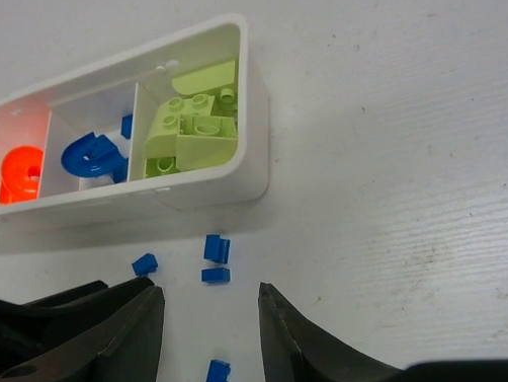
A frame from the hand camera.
<question>L/R offset to the orange disc @ (x=23, y=162) from the tips? (in cm) A rough figure will do.</question>
<answer>Left by 16 centimetres.</answer>
<question>Along the viewing direction, how far away is the orange disc @ (x=23, y=162)? (in cm) A rough figure will do.</question>
<answer>33 centimetres.</answer>
